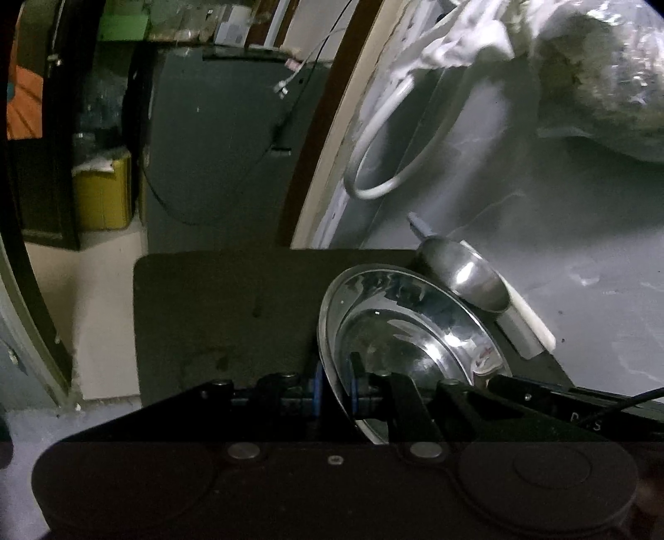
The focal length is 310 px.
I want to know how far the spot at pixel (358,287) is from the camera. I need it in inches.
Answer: approximately 8 inches
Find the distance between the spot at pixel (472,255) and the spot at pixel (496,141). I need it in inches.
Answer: approximately 9 inches
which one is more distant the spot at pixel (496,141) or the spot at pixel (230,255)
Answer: the spot at pixel (496,141)
